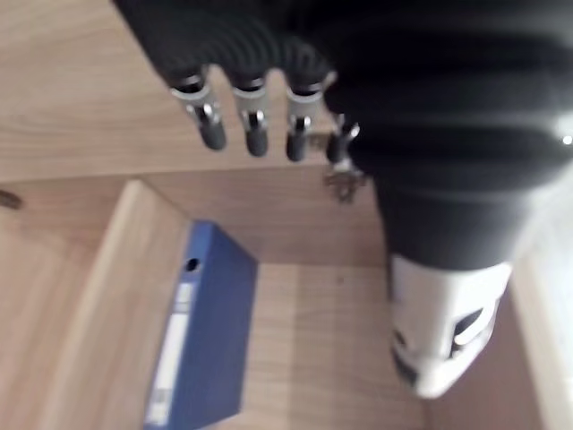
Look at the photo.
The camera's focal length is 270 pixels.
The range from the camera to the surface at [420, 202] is 4.4 centimeters.
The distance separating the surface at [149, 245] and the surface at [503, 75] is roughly 37.7 centimeters.
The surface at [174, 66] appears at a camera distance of 7.7 centimeters.
